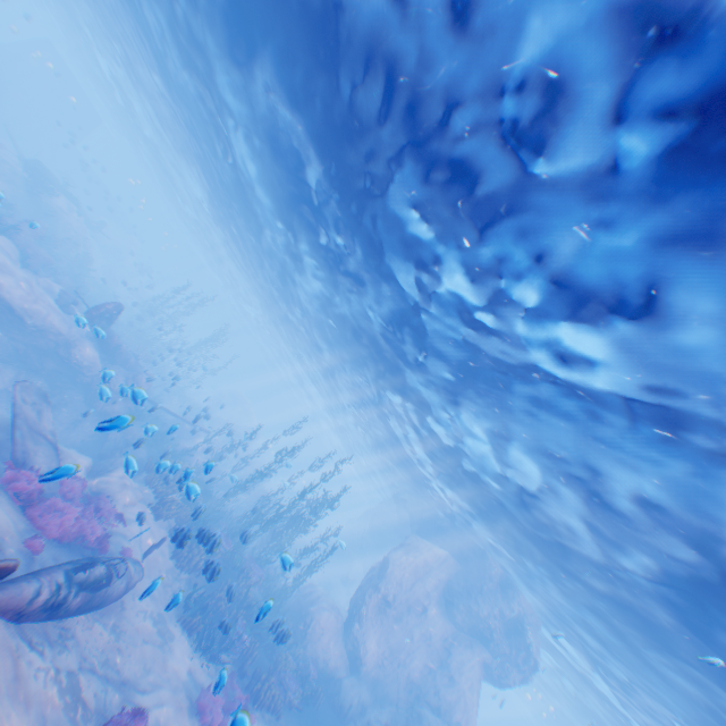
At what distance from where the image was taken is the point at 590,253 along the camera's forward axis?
6.77 m

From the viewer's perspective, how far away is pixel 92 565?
888 cm

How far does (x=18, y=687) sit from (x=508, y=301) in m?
11.6

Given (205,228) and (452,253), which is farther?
(205,228)

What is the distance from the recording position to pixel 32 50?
42.0 m

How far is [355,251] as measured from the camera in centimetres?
1448

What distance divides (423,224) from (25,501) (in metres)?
12.7

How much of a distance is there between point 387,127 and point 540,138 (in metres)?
4.27

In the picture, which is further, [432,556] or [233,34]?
[432,556]

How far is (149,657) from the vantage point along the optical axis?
33.9 ft

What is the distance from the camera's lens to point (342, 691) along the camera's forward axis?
1727 cm

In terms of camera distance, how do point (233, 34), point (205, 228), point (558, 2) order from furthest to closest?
point (205, 228)
point (233, 34)
point (558, 2)

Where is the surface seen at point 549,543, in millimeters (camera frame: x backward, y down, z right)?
(-15500, 7726, 7968)

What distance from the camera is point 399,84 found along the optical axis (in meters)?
8.08

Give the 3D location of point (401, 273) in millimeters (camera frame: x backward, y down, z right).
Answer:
(-12664, -3107, 1326)

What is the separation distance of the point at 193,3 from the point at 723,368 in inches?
781

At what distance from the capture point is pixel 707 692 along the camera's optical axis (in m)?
12.2

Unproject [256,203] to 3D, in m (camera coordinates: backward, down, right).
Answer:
(-21.17, -9.30, -6.19)

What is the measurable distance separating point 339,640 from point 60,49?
85.5 meters

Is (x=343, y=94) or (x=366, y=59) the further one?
(x=343, y=94)

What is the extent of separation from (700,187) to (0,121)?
62.5 metres

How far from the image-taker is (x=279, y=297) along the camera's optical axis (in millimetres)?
30875

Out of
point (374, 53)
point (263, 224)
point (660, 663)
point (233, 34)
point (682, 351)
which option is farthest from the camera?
point (263, 224)
